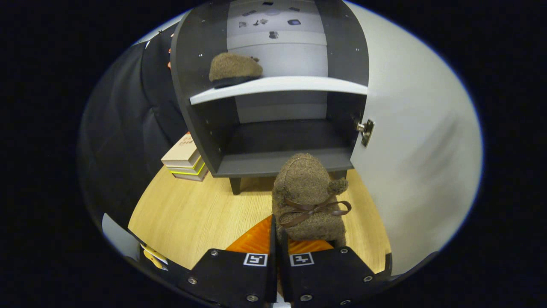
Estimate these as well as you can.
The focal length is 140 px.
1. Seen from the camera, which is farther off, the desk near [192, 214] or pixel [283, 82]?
The desk near [192, 214].
